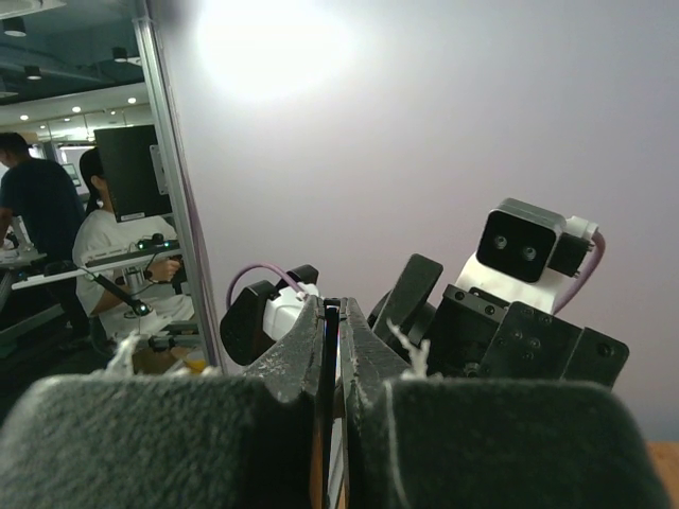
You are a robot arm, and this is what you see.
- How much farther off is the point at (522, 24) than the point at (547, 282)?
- About 40.0cm.
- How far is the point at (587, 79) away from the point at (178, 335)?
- About 130.8cm.
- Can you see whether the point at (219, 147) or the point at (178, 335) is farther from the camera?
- The point at (178, 335).
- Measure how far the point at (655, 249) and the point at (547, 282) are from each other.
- About 62.0cm.
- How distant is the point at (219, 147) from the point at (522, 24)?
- About 57.4cm.
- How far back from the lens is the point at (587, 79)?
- About 65.7cm.
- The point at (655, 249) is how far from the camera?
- About 70.7cm.
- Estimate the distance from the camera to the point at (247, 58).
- About 74.9cm.
